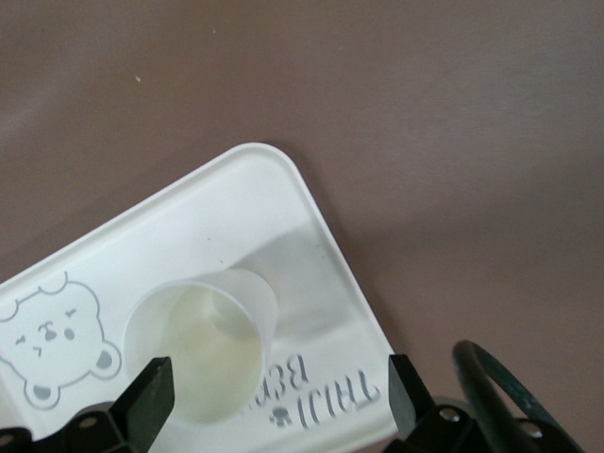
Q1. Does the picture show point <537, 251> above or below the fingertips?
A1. above

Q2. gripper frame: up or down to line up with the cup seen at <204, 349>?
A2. down

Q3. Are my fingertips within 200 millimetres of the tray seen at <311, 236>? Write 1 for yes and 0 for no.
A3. 1

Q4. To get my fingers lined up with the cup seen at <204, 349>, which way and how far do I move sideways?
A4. left 54 millimetres

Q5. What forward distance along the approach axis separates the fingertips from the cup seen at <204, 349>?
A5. 73 millimetres

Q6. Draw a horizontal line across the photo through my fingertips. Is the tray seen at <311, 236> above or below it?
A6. above

